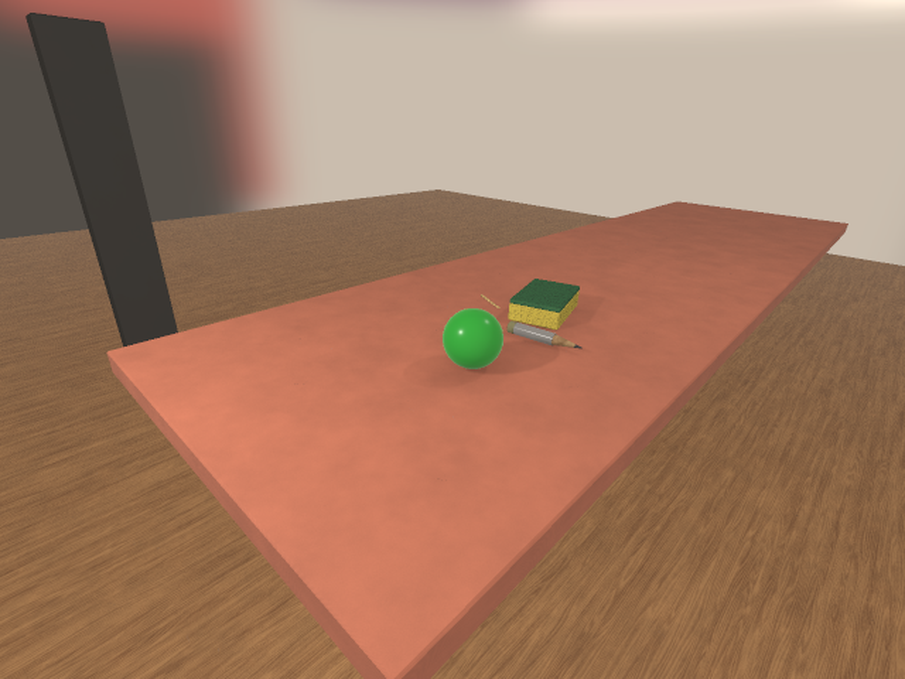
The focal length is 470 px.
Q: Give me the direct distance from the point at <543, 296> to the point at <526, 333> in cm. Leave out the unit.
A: 8.7
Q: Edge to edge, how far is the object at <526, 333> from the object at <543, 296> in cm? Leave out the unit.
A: 2.8
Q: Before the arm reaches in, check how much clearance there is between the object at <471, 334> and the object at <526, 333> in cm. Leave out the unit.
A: 7.0
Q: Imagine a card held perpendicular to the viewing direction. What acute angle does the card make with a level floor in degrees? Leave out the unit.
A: 65
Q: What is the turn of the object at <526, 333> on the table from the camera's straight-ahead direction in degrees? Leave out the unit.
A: 54
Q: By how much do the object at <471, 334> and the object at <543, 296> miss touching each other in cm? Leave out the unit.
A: 11.2
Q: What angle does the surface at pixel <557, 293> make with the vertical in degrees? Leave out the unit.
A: 90
